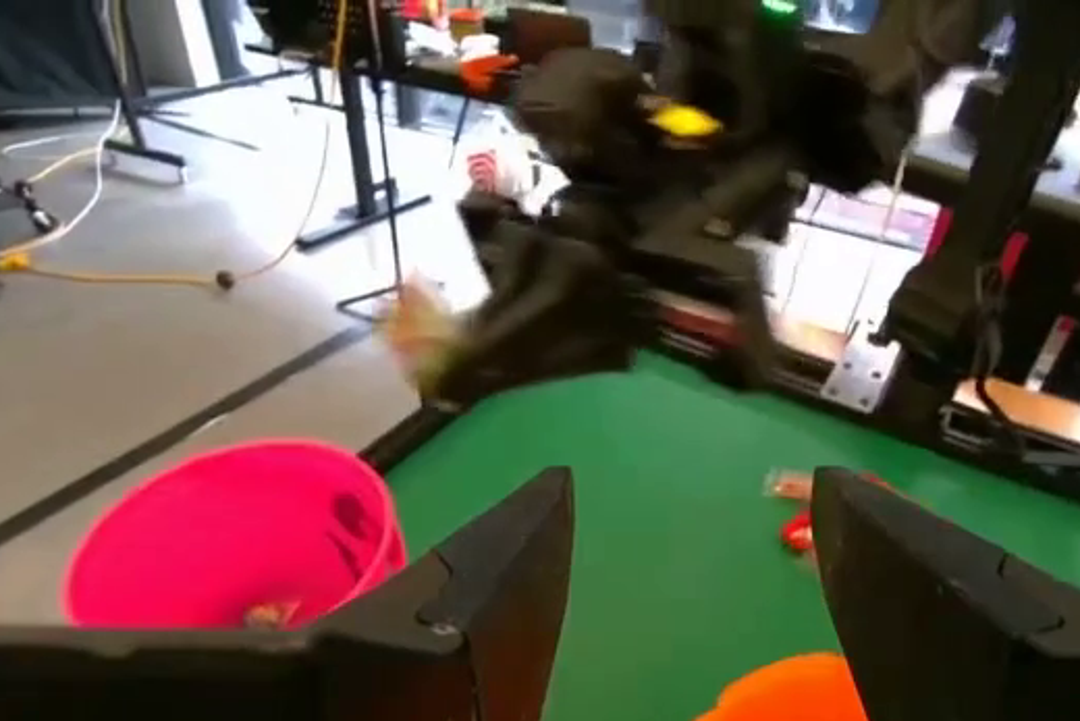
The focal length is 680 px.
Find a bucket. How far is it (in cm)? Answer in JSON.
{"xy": [260, 528], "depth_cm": 39.7}
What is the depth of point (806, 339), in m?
0.724
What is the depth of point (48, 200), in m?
2.846
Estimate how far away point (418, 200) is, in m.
3.130
